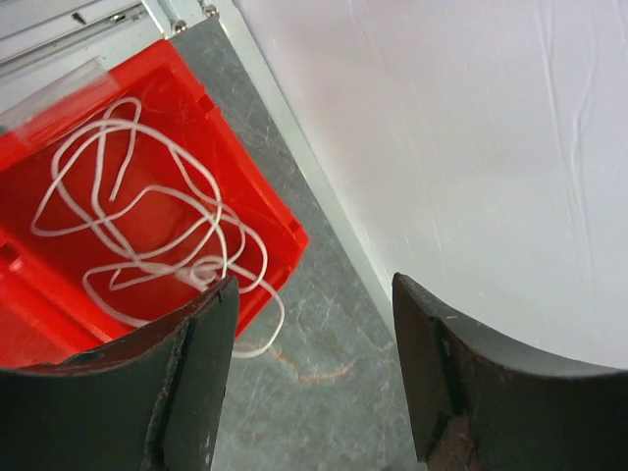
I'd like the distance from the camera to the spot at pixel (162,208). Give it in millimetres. 259 millimetres.
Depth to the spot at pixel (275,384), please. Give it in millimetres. 344 millimetres.
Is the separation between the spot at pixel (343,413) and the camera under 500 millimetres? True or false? True.
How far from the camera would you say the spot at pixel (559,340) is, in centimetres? 32.0 centimetres.
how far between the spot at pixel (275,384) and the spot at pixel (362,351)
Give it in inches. 4.5 inches.
